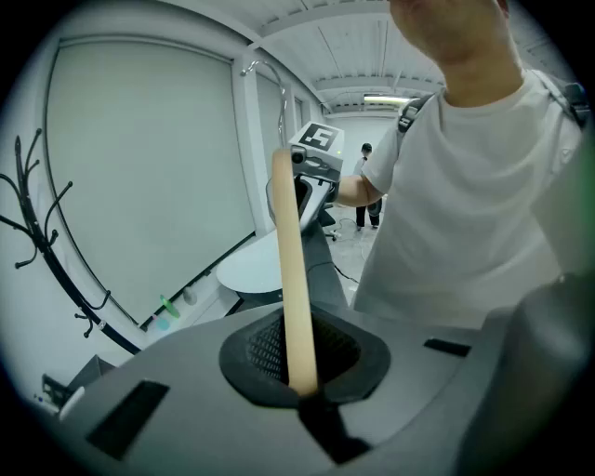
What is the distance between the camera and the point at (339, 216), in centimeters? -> 330.6 cm
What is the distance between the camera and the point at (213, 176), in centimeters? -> 114.9 cm
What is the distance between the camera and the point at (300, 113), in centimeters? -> 247.9 cm
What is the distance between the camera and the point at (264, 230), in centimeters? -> 180.8 cm
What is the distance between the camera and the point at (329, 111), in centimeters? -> 321.9 cm
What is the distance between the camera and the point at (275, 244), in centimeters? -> 164.1 cm
